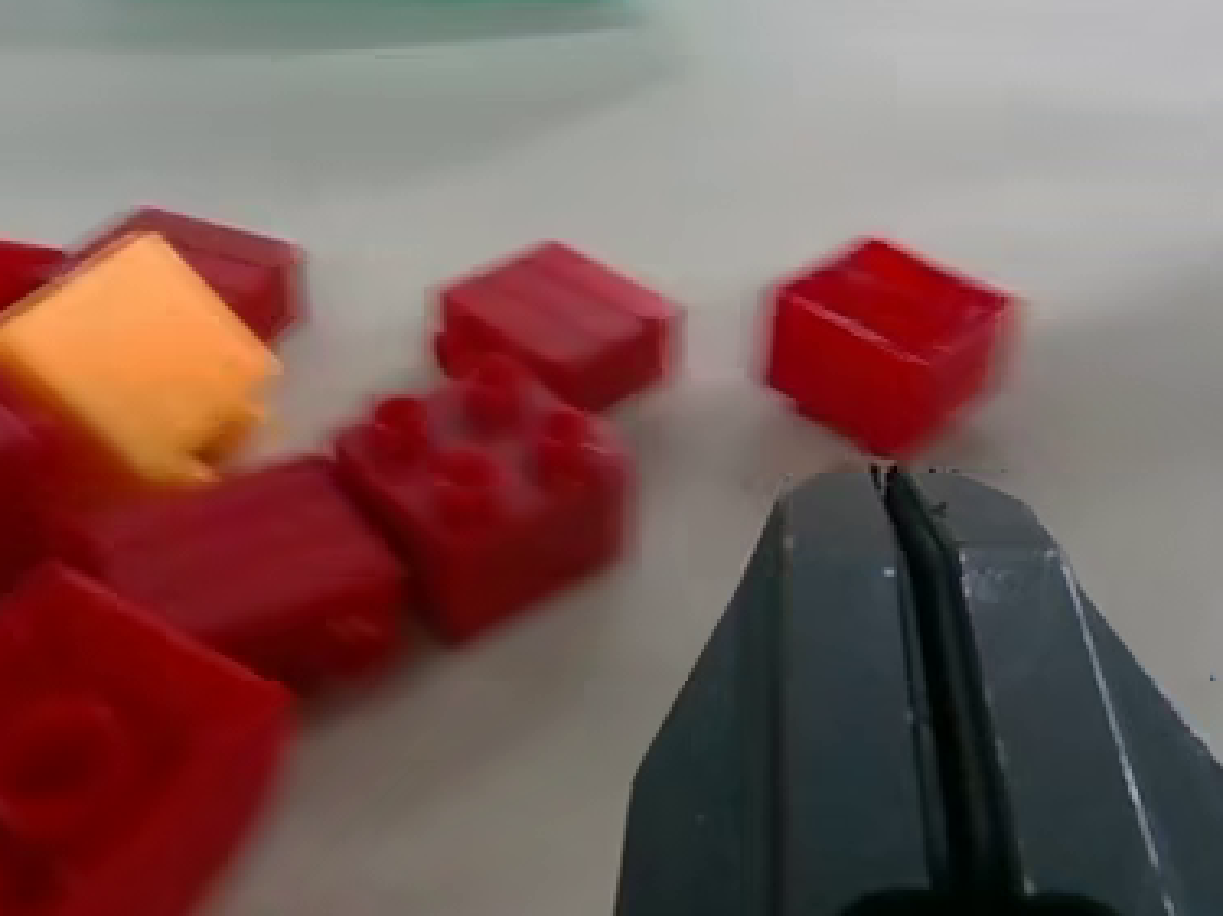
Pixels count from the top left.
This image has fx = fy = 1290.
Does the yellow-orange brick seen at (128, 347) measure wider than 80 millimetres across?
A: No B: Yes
A

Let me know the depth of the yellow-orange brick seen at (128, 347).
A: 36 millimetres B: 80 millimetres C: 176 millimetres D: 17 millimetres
C

